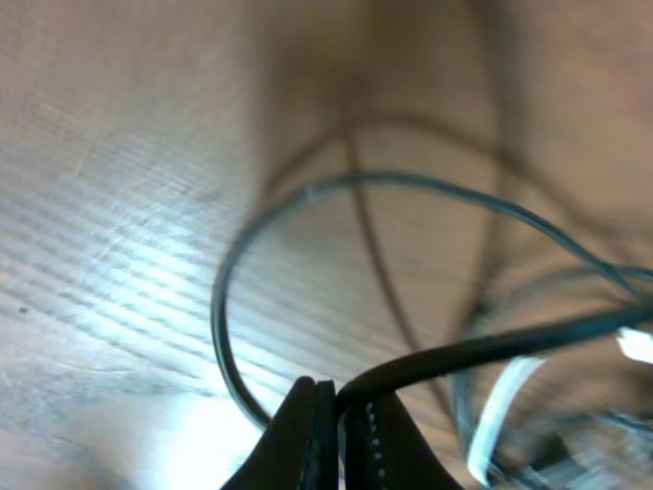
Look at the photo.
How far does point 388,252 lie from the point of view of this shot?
18.5 centimeters
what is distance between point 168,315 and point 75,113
8.1 centimeters
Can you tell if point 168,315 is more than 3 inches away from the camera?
yes
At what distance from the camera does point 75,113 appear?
15.6 centimeters
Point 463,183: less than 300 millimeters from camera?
yes
